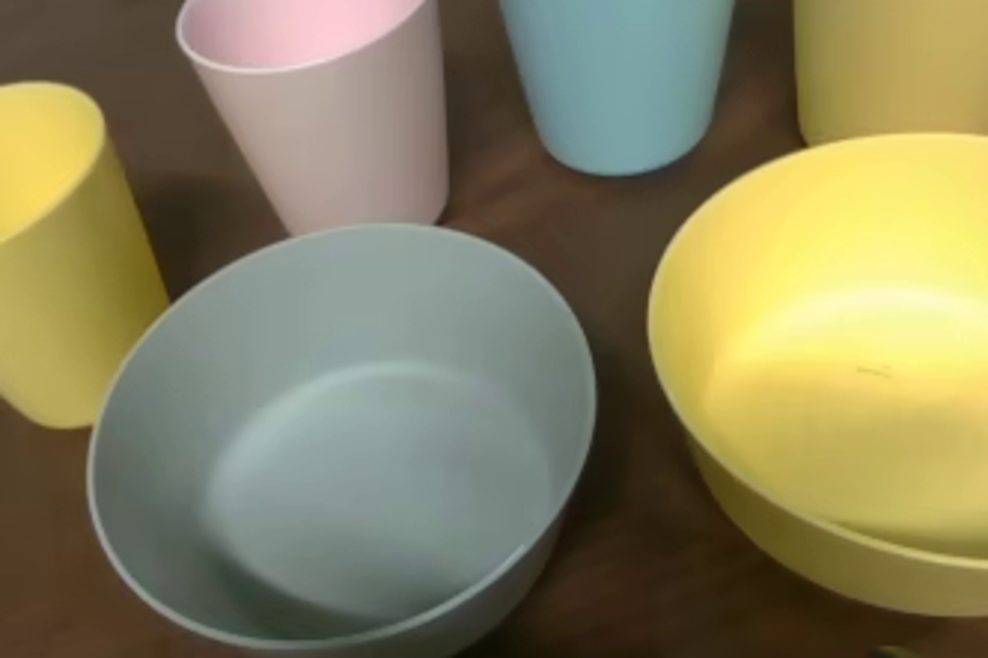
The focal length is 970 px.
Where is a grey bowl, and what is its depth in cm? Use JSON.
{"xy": [343, 436], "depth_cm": 27.3}
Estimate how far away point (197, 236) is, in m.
0.35
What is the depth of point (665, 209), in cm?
30.3
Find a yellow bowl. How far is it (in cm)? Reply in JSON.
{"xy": [980, 352], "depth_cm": 24.3}
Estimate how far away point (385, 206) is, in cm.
30.0
